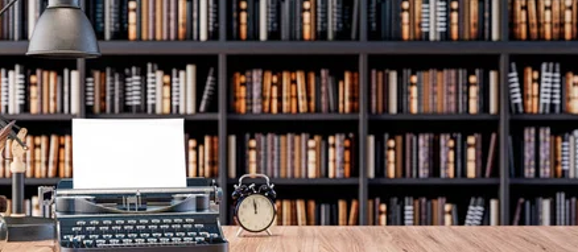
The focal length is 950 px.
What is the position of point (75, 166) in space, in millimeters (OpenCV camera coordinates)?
(-483, 93, 2159)

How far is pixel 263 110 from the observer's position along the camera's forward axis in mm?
4731

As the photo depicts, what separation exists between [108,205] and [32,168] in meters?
2.81

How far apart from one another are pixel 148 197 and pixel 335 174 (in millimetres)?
2679

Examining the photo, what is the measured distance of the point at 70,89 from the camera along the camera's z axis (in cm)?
474

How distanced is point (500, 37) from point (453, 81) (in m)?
0.31

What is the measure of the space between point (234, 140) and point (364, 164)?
2.15 feet

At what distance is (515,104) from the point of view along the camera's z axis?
185 inches

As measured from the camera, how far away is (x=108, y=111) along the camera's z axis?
473 cm

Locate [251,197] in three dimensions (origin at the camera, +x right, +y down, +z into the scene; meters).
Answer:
(-0.09, 0.18, 2.39)

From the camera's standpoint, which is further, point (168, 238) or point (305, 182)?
point (305, 182)

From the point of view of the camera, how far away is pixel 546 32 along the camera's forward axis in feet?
15.4

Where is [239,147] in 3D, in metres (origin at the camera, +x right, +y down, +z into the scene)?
(-0.25, 0.11, 4.75)

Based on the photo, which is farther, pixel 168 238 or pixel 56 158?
pixel 56 158

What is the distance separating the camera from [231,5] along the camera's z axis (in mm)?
4748

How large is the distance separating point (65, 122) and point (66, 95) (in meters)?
0.35

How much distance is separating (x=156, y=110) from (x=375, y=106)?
109cm

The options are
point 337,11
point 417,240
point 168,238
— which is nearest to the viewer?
point 168,238

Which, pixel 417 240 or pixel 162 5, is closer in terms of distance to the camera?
pixel 417 240

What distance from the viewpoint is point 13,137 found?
2412 mm

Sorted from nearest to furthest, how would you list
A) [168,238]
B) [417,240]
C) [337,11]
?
[168,238] → [417,240] → [337,11]

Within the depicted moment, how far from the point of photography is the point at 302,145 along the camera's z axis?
4.73m

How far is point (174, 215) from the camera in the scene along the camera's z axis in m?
2.06
